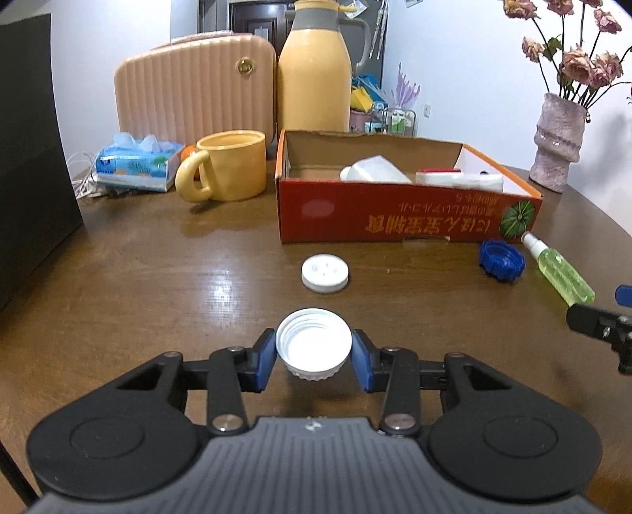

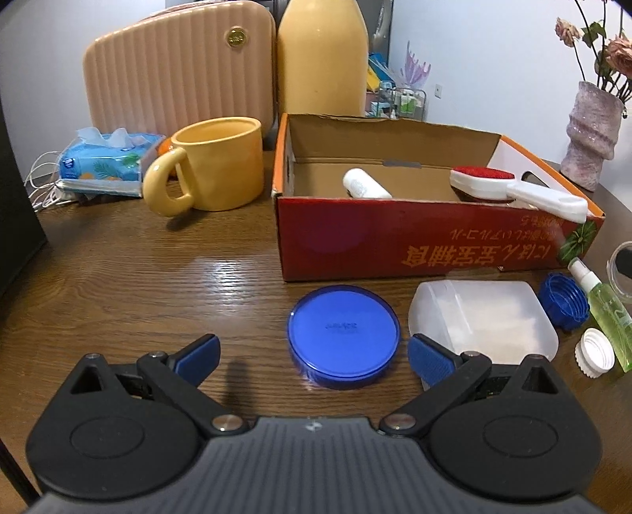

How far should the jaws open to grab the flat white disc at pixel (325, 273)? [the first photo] roughly 41 mm
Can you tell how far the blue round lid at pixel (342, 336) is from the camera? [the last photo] The blue round lid at pixel (342, 336) sits about 164 mm away.
